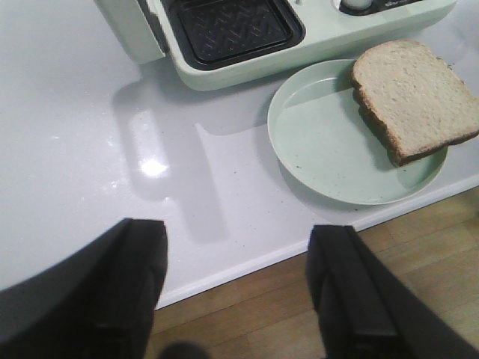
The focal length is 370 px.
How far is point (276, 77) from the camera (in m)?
0.451
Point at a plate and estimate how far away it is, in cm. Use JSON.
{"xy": [322, 142], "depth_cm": 39.9}
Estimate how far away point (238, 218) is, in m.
0.362
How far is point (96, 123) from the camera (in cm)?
42.7
